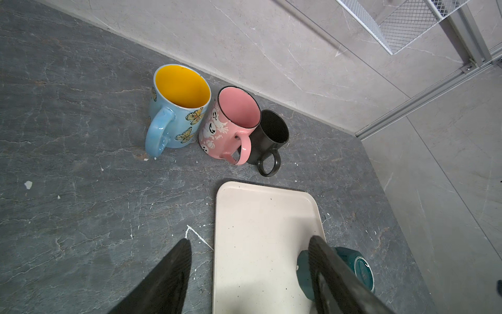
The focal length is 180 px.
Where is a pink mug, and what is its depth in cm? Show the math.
Position in the image: (230, 138)
Opposite edges: (219, 158), (242, 89)
Apparent size = √((242 - 219)² + (158 - 89)²) = 73 px
Physical size ≈ 13.5 cm
Depth = focal length × physical size / apparent size = 180 × 13.5 / 73 = 33.3 cm
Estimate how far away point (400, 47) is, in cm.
38.5
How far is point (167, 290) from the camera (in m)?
0.07
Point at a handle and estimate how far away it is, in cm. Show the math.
Position in the image: (157, 140)
Opposite edges: (154, 156), (164, 106)
Apparent size = √((164 - 154)² + (156 - 106)²) = 51 px
Physical size ≈ 7.2 cm
Depth = focal length × physical size / apparent size = 180 × 7.2 / 51 = 25.4 cm
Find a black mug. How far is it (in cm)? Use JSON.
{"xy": [274, 132], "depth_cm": 40.9}
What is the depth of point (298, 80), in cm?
57.6
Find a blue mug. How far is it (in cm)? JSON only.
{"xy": [170, 107], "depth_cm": 24.6}
